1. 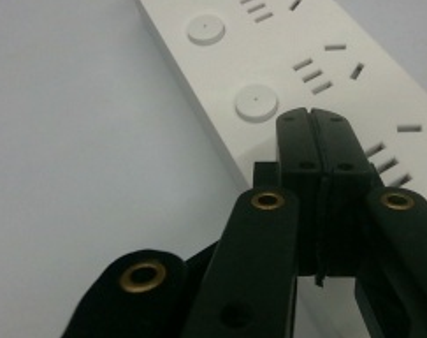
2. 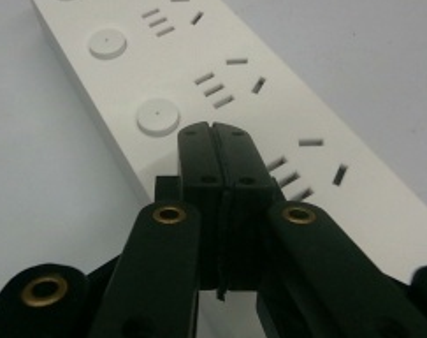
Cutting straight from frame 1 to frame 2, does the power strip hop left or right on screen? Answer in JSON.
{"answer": "left"}
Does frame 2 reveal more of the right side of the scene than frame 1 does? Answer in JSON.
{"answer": "yes"}
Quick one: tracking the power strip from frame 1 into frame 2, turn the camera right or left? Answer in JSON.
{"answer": "left"}
